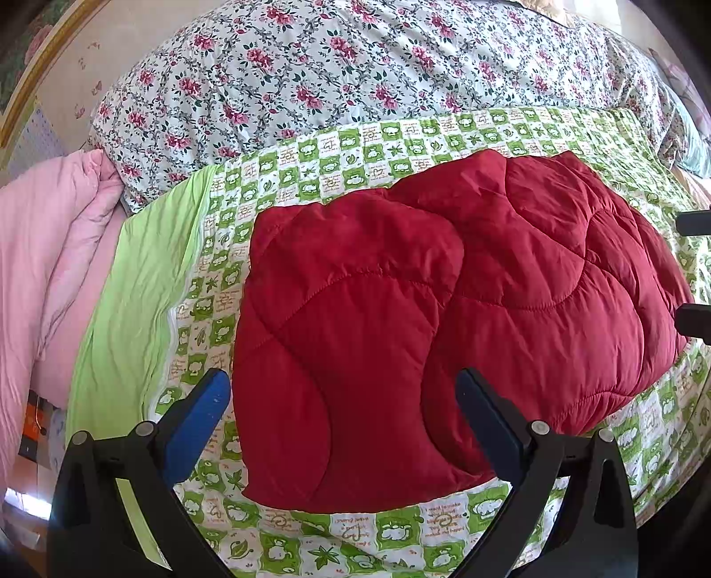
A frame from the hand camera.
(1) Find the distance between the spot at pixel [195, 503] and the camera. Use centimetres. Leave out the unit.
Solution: 20.4
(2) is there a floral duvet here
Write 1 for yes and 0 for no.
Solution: 1
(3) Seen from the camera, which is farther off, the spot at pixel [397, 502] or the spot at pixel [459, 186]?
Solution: spot at pixel [459, 186]
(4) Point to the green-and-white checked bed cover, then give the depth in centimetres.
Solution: [356, 147], 45.4 centimeters
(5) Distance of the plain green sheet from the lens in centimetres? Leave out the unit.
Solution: 41.9
